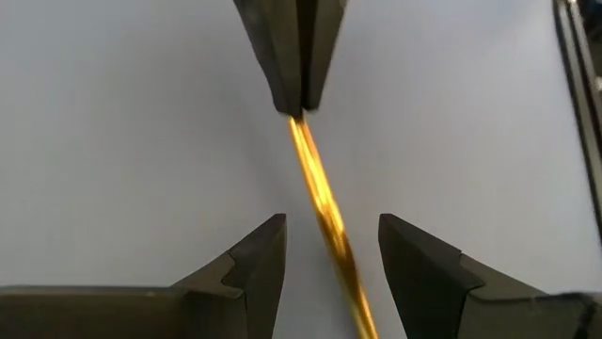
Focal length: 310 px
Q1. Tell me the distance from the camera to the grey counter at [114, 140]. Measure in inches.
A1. 5.0 in.

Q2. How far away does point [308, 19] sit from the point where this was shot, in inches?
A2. 3.9 in.

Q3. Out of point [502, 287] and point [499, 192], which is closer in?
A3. Point [502, 287].

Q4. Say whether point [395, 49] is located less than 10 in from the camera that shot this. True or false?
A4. True.

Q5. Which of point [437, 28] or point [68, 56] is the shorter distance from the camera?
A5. Point [68, 56].

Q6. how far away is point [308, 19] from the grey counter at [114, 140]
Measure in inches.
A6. 3.7 in.

